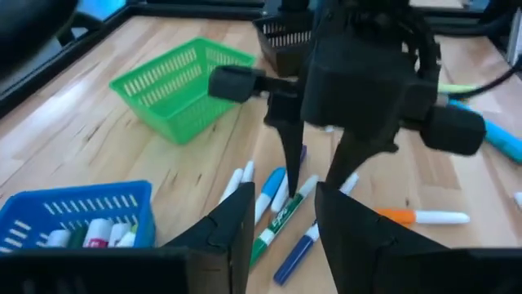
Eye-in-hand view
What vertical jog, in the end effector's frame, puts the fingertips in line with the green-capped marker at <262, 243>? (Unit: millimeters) Down by 99mm
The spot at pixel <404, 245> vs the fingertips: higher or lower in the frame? Lower
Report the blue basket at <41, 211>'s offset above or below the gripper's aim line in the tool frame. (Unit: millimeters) Down by 68mm
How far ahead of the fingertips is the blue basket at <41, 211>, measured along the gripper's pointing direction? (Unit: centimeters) 9.1cm
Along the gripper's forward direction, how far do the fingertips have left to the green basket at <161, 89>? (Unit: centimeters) 27.7cm
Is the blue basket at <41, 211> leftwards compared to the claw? Yes
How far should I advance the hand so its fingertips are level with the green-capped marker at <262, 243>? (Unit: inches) 3.6in
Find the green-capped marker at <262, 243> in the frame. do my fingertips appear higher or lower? Higher
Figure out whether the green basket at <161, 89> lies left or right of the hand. Left
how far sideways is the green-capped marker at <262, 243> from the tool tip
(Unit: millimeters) Left by 11mm
